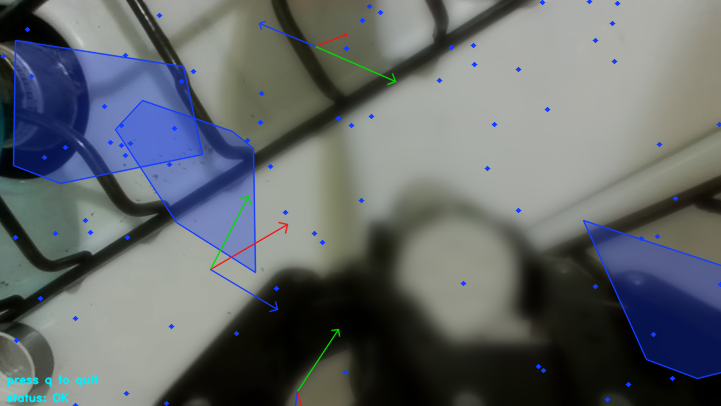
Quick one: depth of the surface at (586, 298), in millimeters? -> Approximately 104 mm.
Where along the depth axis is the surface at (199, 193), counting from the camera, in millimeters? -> Approximately 224 mm.
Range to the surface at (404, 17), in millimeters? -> Approximately 220 mm.
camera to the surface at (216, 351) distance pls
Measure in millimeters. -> Approximately 90 mm.
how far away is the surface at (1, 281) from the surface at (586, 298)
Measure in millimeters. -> Approximately 336 mm.
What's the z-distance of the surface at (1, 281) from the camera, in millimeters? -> Approximately 269 mm.
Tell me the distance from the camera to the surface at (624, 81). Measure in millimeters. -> Approximately 196 mm.
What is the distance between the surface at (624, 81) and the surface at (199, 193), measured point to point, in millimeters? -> Approximately 221 mm.
